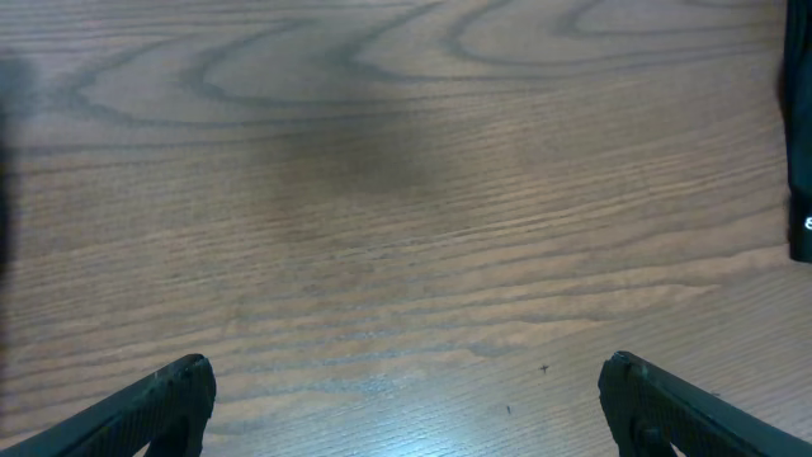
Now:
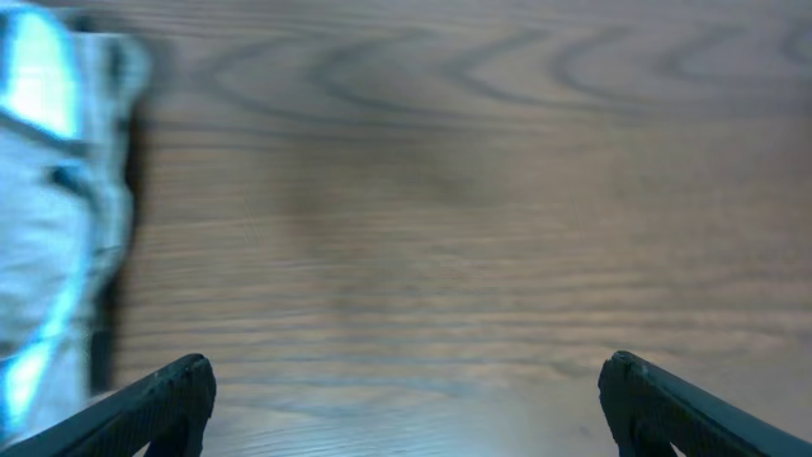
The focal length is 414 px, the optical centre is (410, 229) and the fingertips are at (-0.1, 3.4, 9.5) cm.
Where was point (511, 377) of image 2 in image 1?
[429, 366]
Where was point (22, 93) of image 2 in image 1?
out of view
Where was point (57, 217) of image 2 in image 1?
out of view
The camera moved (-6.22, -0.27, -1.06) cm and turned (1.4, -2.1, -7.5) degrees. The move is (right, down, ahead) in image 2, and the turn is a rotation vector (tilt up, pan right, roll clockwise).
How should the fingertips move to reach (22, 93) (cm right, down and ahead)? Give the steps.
Same point in image 1: out of view, so can't triangulate
Depth ≈ 21.9 cm
Right of the camera ≈ -20.8 cm
Down from the camera ≈ -7.3 cm
Offset = (right, down, depth) - fingertips = (-20.8, -7.3, 21.9) - (-0.1, 3.4, 9.5) = (-20.7, -10.7, 12.4) cm
Between the fingers? no
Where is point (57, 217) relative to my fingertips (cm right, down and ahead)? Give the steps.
Same point in image 1: out of view, so can't triangulate
Depth ≈ 23.0 cm
Right of the camera ≈ -19.9 cm
Down from the camera ≈ -0.6 cm
Offset = (right, down, depth) - fingertips = (-19.9, -0.6, 23.0) - (-0.1, 3.4, 9.5) = (-19.8, -4.0, 13.5) cm
Between the fingers? no
